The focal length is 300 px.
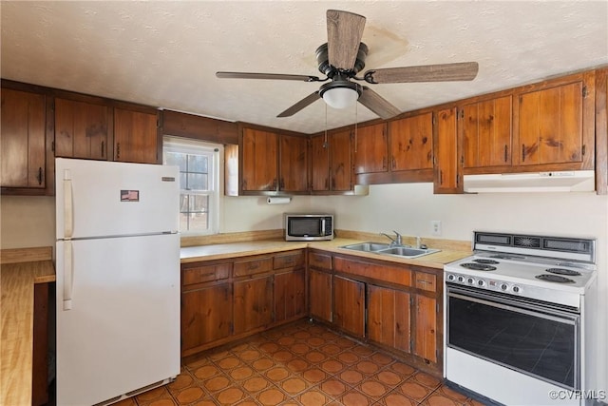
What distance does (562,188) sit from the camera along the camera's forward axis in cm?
207

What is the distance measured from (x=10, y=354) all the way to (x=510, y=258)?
308 cm

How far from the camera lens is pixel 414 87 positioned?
2.34 metres

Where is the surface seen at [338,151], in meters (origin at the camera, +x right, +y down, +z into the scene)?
(0.42, -0.62, 3.64)

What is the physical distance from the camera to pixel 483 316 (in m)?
2.12

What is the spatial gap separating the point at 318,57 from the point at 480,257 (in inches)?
84.7

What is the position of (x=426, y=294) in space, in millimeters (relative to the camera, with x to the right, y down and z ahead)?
(998, 746, 2479)

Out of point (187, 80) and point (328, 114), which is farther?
point (328, 114)

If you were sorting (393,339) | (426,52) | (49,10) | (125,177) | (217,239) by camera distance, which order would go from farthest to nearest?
(217,239)
(393,339)
(125,177)
(426,52)
(49,10)

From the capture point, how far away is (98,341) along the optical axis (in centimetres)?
207

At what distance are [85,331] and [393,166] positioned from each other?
2.87 m

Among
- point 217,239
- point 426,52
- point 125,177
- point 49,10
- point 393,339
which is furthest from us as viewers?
point 217,239

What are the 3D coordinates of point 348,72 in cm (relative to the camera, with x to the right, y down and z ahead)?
(22, -66, 153)

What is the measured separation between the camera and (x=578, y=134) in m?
2.03

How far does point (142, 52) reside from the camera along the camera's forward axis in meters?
1.76

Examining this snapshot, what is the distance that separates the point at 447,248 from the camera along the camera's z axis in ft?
9.73

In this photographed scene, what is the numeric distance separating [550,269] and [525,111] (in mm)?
1160

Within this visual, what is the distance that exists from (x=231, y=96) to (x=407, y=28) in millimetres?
1521

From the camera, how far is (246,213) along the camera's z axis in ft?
12.3

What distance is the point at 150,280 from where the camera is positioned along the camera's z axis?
2.28 metres

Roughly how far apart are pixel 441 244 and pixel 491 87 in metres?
1.48

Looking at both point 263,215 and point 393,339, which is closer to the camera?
point 393,339

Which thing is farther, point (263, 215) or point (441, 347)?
point (263, 215)
